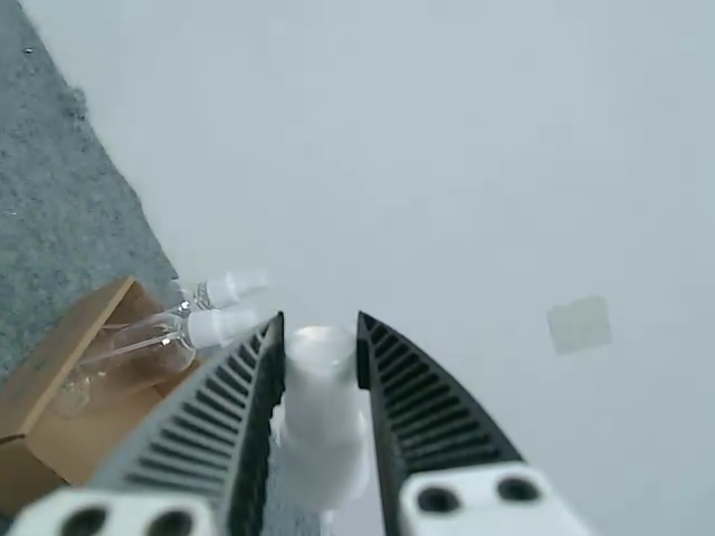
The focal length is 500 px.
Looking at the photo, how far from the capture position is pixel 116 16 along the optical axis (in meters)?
0.486

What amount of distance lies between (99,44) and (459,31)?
1.124 feet

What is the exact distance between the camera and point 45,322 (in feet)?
1.033

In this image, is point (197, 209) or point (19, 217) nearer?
point (19, 217)

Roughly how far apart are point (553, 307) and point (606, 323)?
62mm

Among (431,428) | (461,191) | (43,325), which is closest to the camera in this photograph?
(431,428)

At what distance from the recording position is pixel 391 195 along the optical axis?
0.495 meters

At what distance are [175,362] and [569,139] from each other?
0.407m

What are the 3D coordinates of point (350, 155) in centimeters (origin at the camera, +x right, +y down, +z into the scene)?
(-0.9, -11.3, 49.0)

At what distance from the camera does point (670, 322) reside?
0.535 meters

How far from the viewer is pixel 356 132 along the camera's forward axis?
484 mm

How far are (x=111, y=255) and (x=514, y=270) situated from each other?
1.233 ft

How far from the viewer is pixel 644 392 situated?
0.558 meters

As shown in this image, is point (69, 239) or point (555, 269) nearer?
point (69, 239)

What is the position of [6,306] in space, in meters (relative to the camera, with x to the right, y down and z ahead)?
(-0.202, 0.020, 0.288)

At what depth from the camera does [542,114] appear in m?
0.483

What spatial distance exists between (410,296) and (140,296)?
10.40 inches

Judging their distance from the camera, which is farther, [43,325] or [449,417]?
[43,325]

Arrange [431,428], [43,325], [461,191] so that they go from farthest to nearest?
[461,191] > [43,325] > [431,428]

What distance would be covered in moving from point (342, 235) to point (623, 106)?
296 mm

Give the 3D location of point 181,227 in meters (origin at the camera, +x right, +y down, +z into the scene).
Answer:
(-0.189, -0.047, 0.536)

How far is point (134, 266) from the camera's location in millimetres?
446

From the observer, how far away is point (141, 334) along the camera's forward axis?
1.076ft
